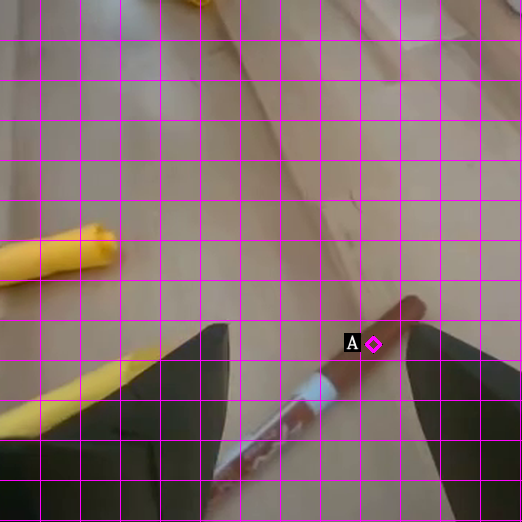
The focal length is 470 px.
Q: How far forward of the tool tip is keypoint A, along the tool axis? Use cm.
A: 5.6
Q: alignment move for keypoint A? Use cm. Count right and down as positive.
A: [2.4, 3.3]
